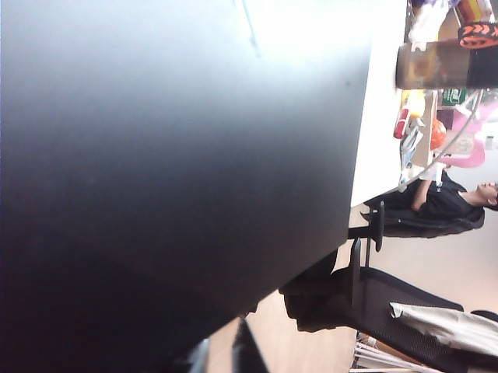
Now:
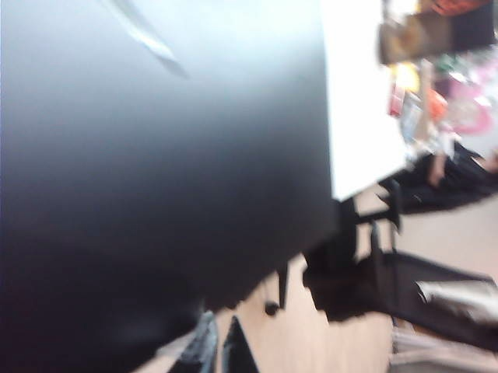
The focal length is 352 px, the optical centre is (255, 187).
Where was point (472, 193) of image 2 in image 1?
[452, 224]
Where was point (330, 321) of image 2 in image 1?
[299, 330]
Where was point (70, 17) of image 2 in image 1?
out of view
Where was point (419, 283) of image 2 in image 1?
[391, 301]
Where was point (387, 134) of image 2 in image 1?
[389, 154]
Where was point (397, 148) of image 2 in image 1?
[395, 168]
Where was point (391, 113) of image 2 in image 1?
[396, 135]
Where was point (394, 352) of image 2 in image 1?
[354, 367]
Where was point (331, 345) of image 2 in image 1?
[295, 353]
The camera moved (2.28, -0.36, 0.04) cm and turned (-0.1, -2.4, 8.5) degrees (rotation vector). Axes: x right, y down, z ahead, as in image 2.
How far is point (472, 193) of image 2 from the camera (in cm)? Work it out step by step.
Match in image 1: (452, 224)
Lens distortion: small
Without the rotation = (452, 224) rotated by (0.1, 2.4, -8.5) degrees = (475, 193)
Disparity in x = 475 - 472 = 3 px, too small to triangulate
Depth: about 283.9 cm
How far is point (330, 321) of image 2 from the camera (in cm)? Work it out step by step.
Match in image 1: (299, 330)
Lens distortion: small
Without the rotation = (299, 330) rotated by (0.1, 2.4, -8.5) degrees = (335, 321)
Disparity in x = 335 - 330 = 5 px, too small to triangulate
Depth: about 152.3 cm
